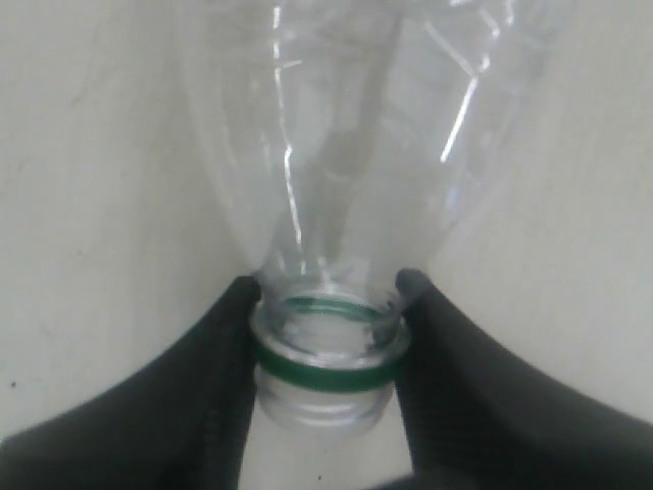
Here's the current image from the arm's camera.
Depth reading at the bottle at (x=358, y=153) (mm)? -> Around 125 mm
Depth reading at point (x=160, y=395) (mm)? -> Around 72 mm
Depth reading at point (x=292, y=239) (mm)? -> Around 127 mm
Depth reading at point (x=581, y=365) (mm)? -> Around 148 mm
Depth reading at point (x=290, y=390) (mm)? -> Around 104 mm
Depth reading at point (x=571, y=405) (mm)? -> Around 69 mm
Estimate the distance from the camera to point (x=476, y=437). Report lengths in mm. -> Around 73 mm
